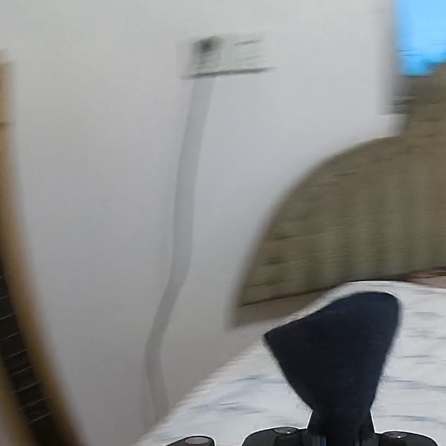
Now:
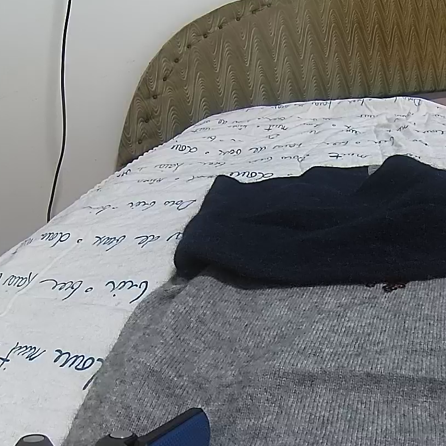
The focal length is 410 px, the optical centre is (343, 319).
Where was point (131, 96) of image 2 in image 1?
[261, 234]
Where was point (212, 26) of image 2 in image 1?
[355, 166]
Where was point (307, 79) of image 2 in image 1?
[444, 239]
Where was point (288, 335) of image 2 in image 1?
out of view
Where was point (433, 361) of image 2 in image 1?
out of view
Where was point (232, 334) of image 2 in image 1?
out of view
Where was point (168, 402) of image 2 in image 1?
out of view
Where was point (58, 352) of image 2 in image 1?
out of view
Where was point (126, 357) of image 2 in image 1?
out of view
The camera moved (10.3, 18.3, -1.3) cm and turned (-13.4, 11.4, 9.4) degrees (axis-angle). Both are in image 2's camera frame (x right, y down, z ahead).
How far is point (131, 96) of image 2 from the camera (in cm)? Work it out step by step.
Match in image 1: (261, 234)
Lens distortion: too large to triangulate
Estimated depth ~ 73.0 cm
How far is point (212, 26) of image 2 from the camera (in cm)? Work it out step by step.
Match in image 1: (355, 166)
Lens distortion: too large to triangulate
Estimated depth ~ 73.2 cm
